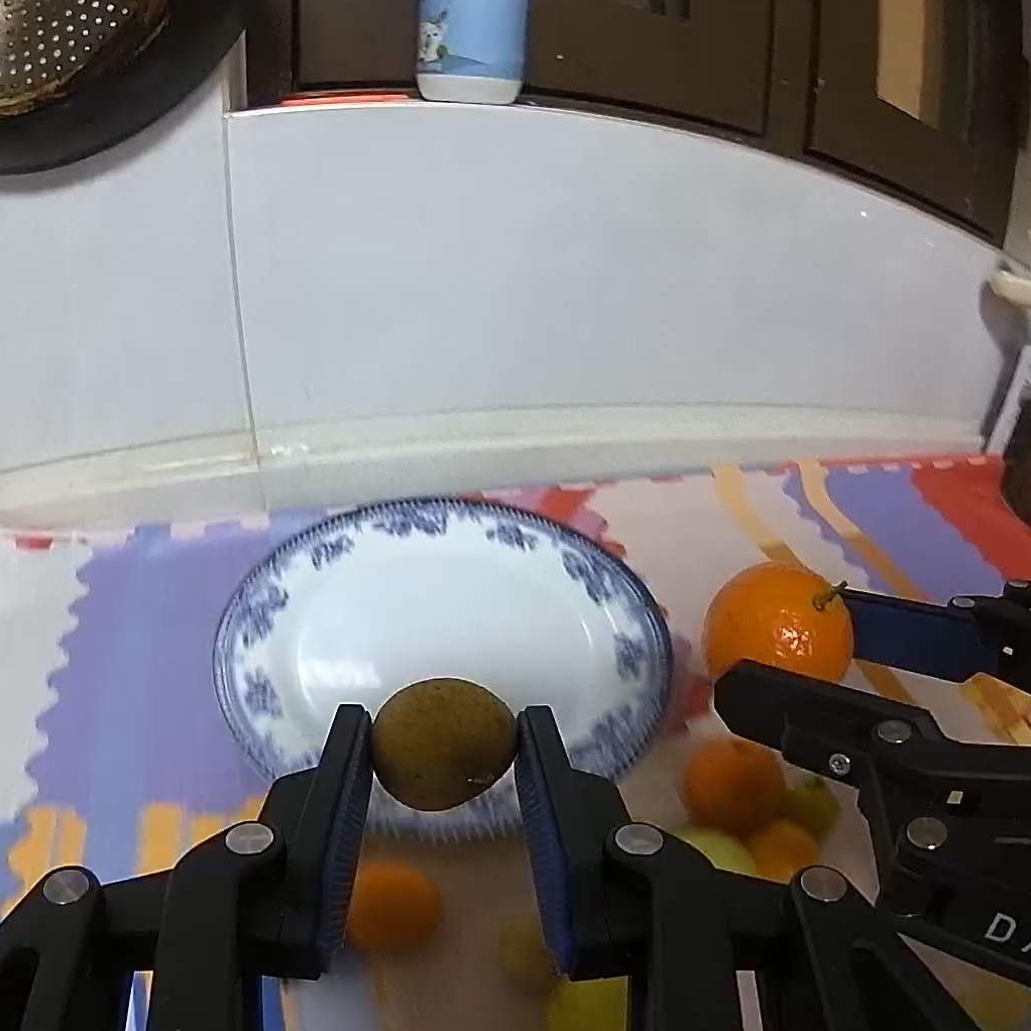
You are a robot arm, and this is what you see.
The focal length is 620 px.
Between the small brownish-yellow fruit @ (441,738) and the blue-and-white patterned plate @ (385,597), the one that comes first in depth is the small brownish-yellow fruit.
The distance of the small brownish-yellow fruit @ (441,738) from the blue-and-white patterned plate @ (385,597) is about 22 cm.
